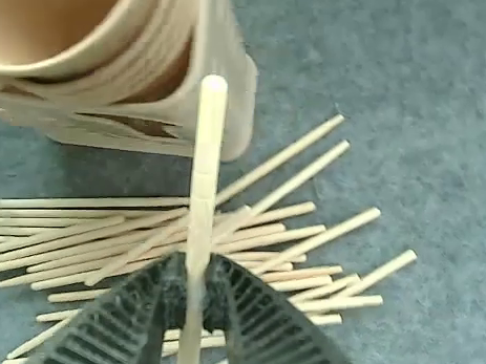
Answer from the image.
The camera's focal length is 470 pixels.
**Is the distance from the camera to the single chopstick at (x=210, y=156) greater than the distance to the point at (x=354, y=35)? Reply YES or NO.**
NO

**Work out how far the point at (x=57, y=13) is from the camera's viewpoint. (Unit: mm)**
Estimated at 171 mm.

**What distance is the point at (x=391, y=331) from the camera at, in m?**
Roughly 0.285 m.

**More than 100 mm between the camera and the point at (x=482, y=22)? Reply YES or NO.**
YES

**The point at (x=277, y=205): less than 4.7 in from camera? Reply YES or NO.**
NO

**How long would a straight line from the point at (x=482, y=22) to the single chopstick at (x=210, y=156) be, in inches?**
Around 9.5 in.

